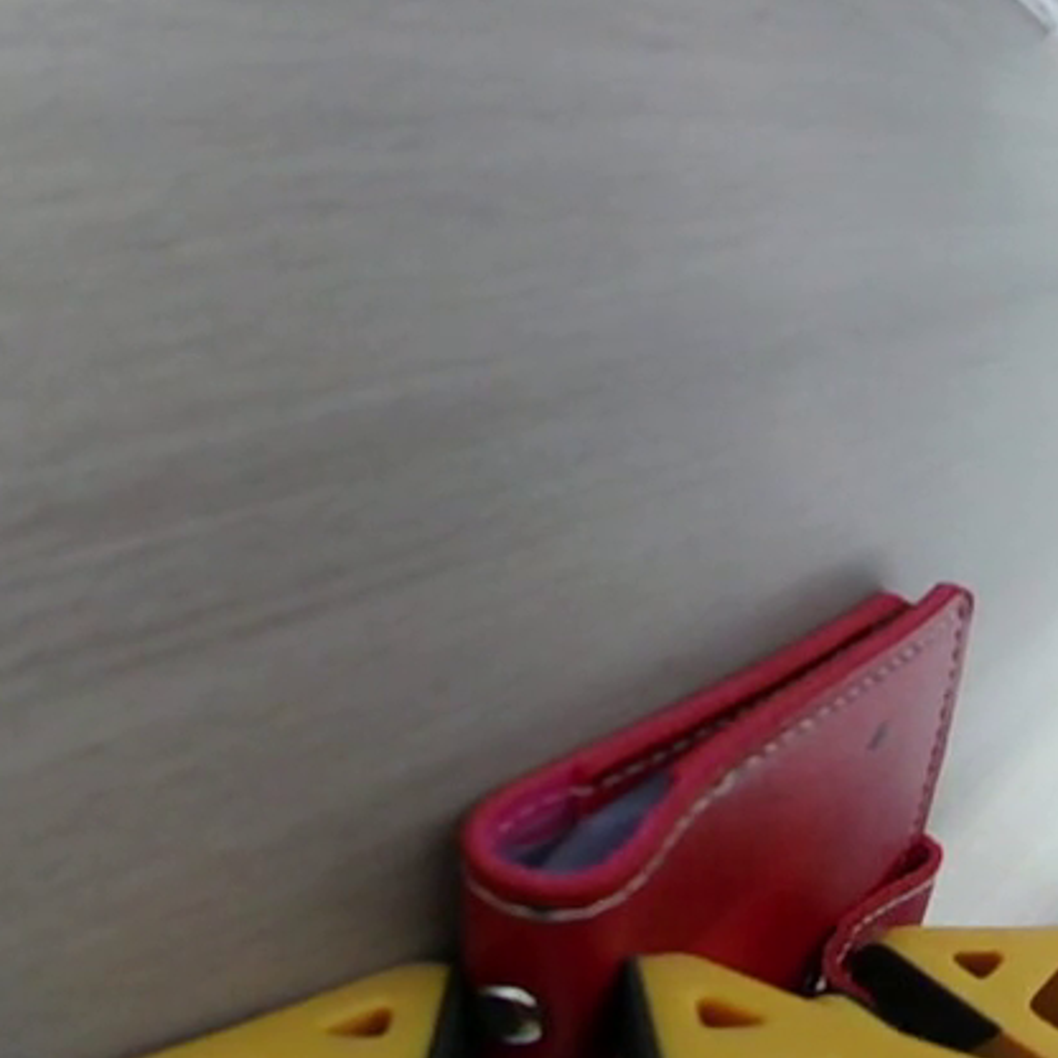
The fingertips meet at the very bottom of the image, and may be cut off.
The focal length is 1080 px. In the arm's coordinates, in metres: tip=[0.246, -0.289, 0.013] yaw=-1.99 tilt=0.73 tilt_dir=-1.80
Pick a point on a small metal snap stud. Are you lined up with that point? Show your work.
Small metal snap stud: at (504, 1010)
Where the gripper would land if it went straight down: (526, 1030)
Offset right in the picture ~ -0.006 m
Offset up in the picture ~ 0.011 m
Picture right, in the arm's axes = (cos(yaw), sin(yaw)) = (cos(-1.99), sin(-1.99)) = (-0.407, -0.913)
Picture up, in the arm's axes = (-sin(yaw), cos(yaw)) = (0.913, -0.407)
Move = offset right * picture right + offset up * picture up = -0.006 * (-0.407, -0.913) + 0.011 * (0.913, -0.407) = (0.012, 0.001) m
New position = tip + move = (0.246, -0.289) + (0.012, 0.001) = (0.258, -0.288) m
Length of the move = sqrt(0.012**2 + 0.001**2) = 0.012 m
Lined up (within 0.02 m)? 0.012 < 0.02, so yes
